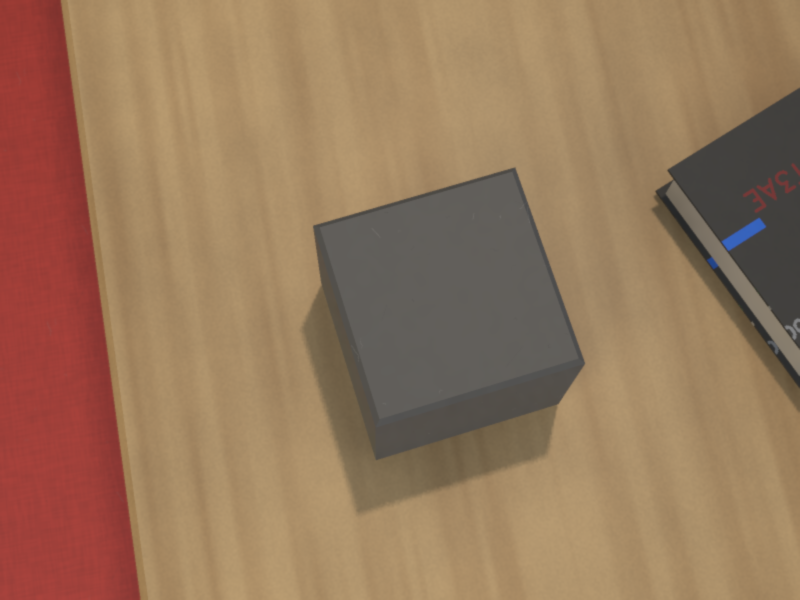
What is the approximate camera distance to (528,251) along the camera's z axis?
28.2cm

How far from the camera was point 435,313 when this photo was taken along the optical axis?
278 mm

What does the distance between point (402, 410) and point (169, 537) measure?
0.239 feet

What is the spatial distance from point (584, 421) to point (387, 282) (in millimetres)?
69

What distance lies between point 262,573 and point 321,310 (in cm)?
6.4

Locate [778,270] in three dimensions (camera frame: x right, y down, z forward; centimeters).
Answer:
(8.8, -0.7, 31.2)

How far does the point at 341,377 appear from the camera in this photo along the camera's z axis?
12.63 inches

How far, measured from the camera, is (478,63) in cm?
34.3

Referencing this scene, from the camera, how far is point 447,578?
0.308m

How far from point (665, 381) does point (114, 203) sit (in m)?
0.141

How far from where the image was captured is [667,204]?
0.331 metres

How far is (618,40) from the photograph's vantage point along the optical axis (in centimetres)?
34.6

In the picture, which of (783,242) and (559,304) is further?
(783,242)

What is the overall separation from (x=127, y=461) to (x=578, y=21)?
0.520ft

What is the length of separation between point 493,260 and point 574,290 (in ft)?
0.169

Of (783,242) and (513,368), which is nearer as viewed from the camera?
(513,368)

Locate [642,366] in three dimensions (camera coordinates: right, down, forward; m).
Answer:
(0.058, 0.016, 0.323)

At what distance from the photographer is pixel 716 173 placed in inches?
12.51

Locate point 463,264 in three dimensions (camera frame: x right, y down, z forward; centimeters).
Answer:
(1.3, -0.7, 28.1)

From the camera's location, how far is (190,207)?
13.06 inches
